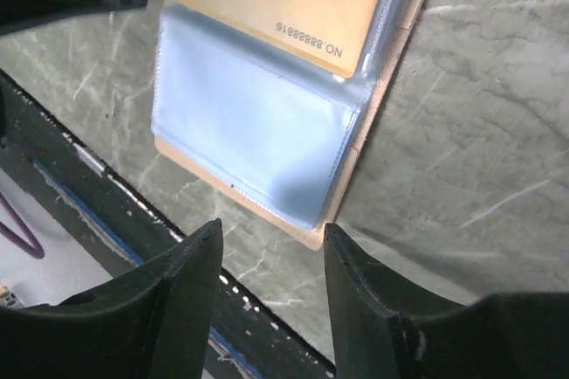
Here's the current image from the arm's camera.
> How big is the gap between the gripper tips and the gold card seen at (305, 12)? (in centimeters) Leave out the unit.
7.9
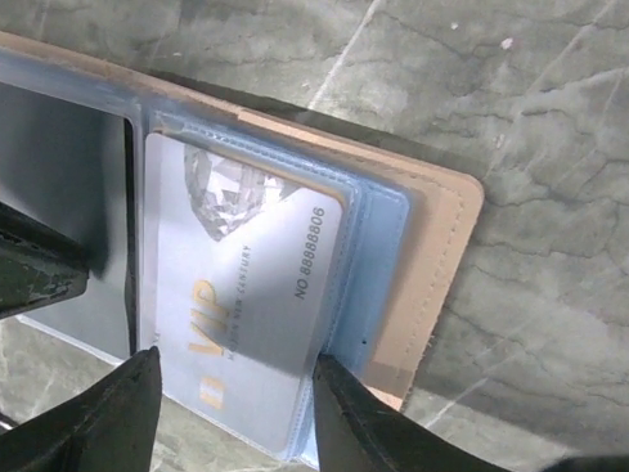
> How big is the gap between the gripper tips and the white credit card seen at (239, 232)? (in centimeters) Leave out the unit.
3.6
